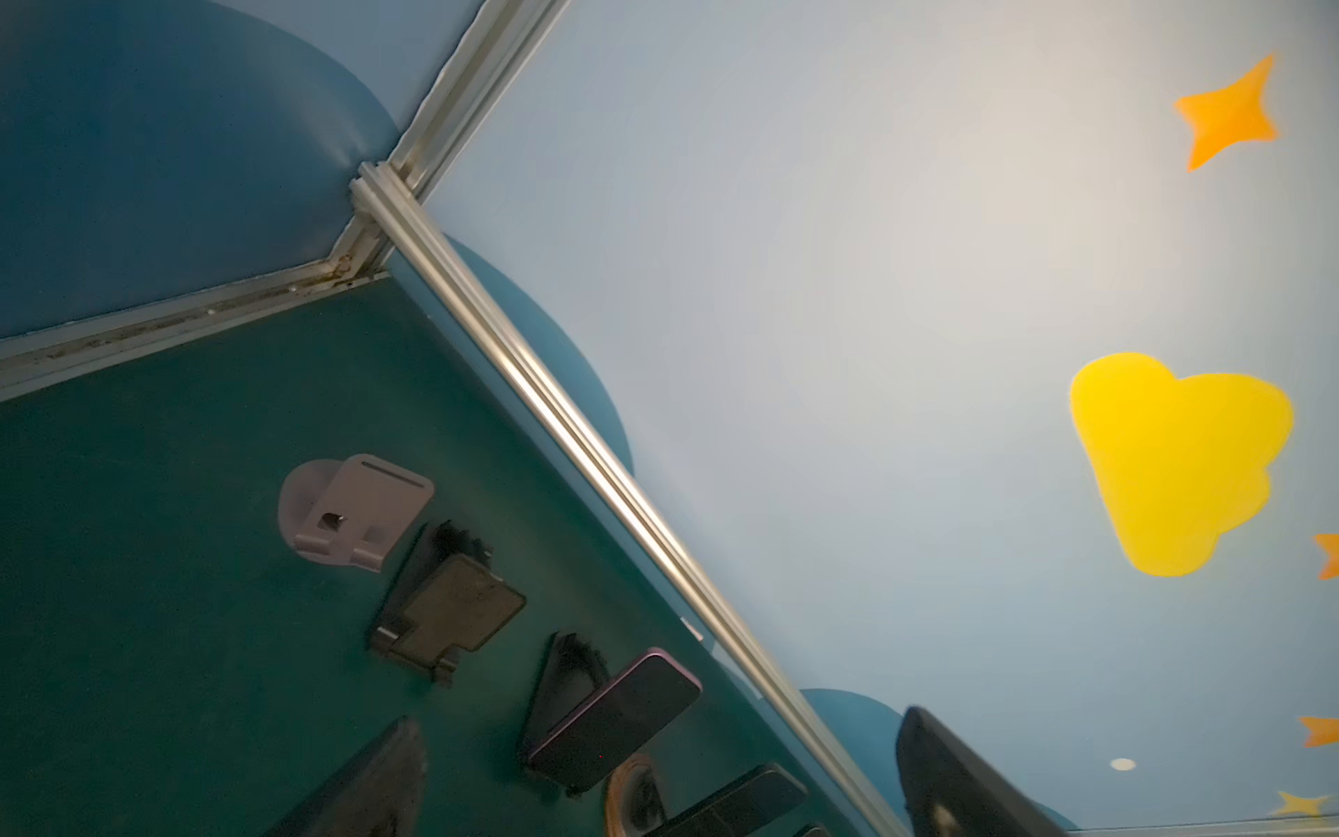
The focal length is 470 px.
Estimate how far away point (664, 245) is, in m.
0.43
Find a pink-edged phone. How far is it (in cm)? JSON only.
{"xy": [653, 690], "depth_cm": 38.0}
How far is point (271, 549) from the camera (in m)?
0.33
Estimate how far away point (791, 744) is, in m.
0.74
